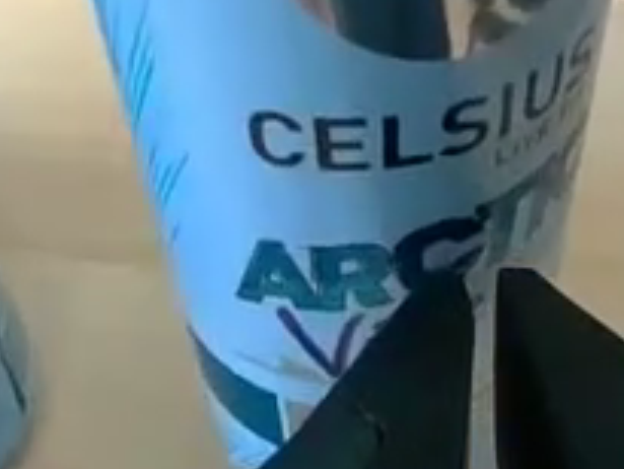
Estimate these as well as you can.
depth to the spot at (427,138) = 8.9 centimetres
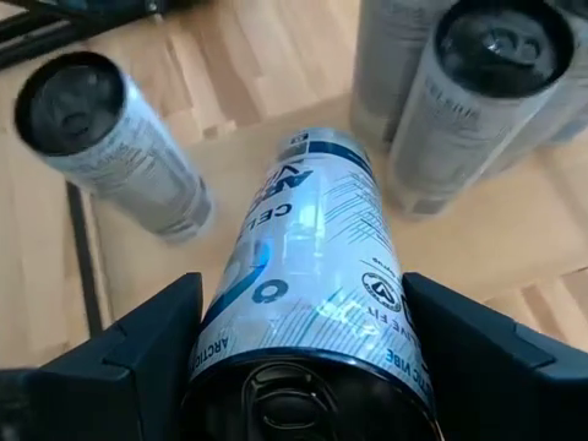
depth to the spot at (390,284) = 9.9 centimetres
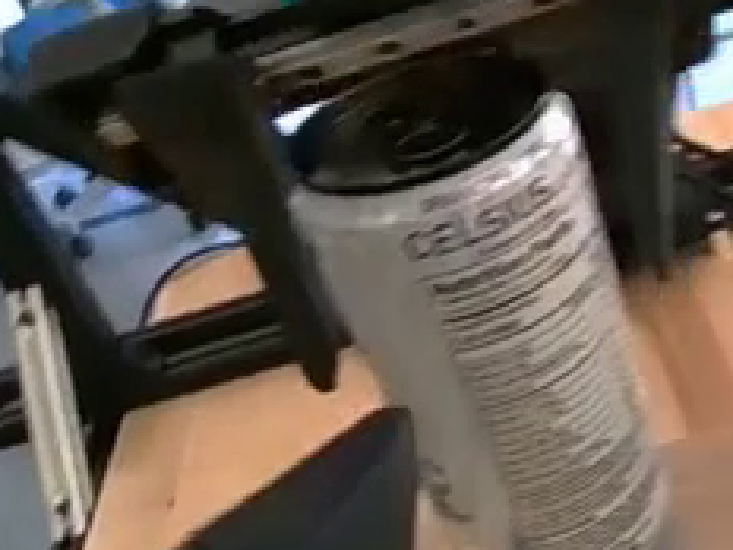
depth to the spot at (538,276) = 19.0 centimetres
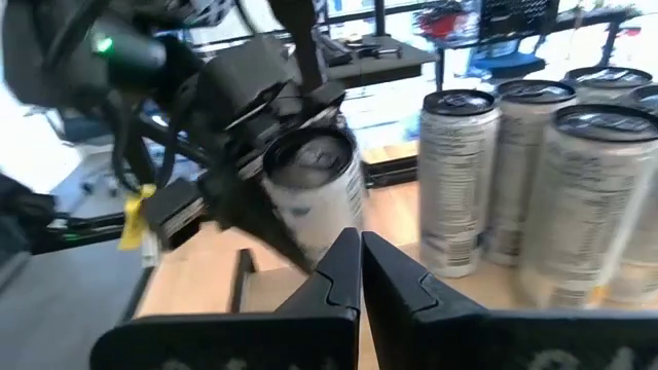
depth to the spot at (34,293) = 186.5 centimetres
